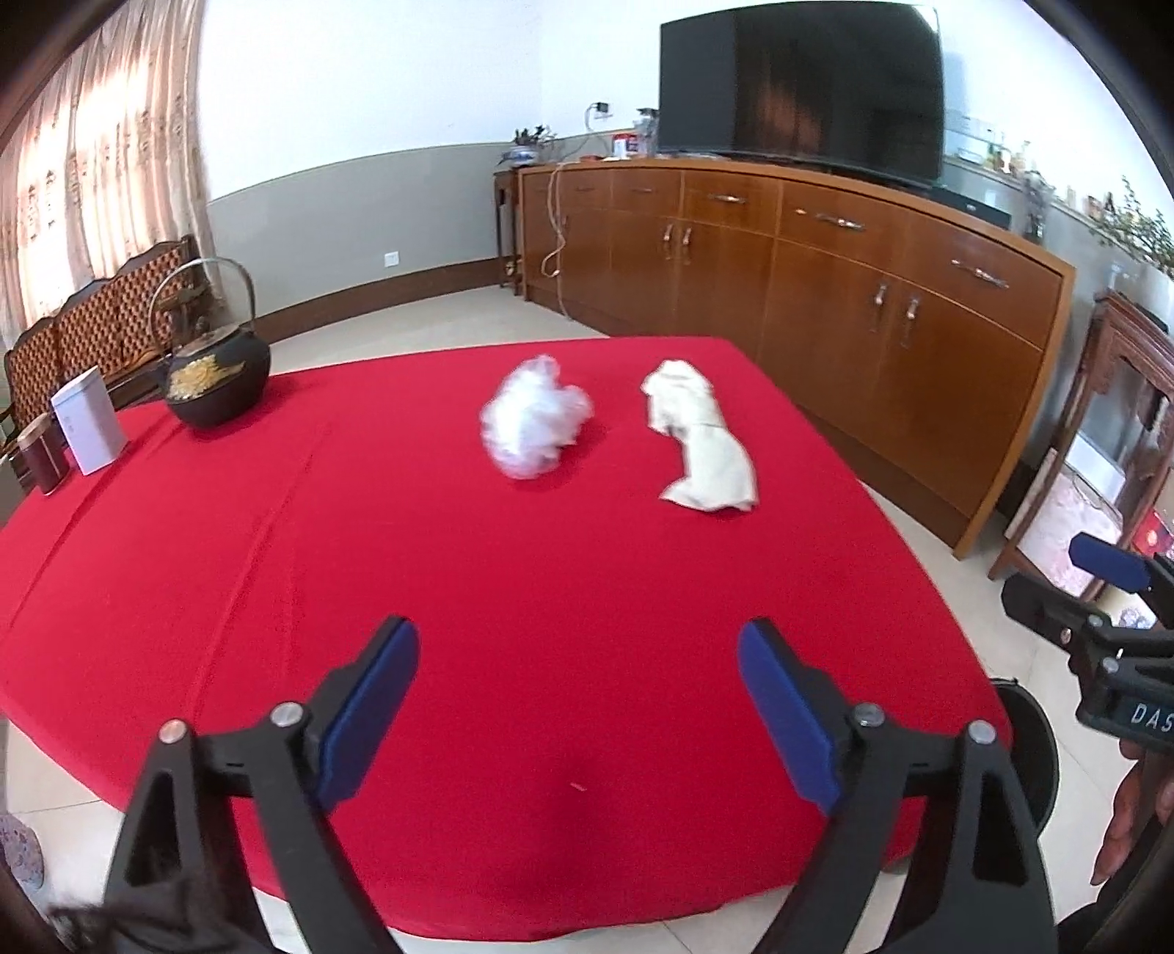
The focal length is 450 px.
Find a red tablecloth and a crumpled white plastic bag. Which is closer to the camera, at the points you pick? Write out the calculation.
Red tablecloth: pixel (439, 587), depth ≈ 22.7 cm
Crumpled white plastic bag: pixel (535, 425), depth ≈ 28.1 cm
Depths: 22.7 < 28.1
Closer: red tablecloth
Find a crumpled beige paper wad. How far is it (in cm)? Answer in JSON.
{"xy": [700, 444], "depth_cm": 27.9}
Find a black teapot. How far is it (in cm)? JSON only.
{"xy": [213, 374], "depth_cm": 34.5}
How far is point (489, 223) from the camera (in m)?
2.357
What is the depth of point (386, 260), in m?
2.182
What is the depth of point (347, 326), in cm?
212.9
